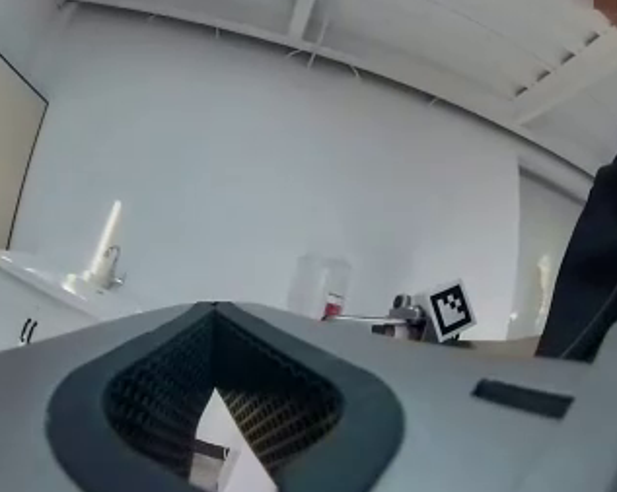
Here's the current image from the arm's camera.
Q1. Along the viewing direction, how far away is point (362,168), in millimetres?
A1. 2119

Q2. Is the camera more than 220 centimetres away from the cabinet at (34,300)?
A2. no

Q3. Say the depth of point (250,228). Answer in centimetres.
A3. 183.6

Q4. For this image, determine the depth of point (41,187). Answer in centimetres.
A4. 137.5

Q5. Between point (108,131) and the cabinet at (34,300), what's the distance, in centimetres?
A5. 121.0

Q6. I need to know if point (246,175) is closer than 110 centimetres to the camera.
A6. no

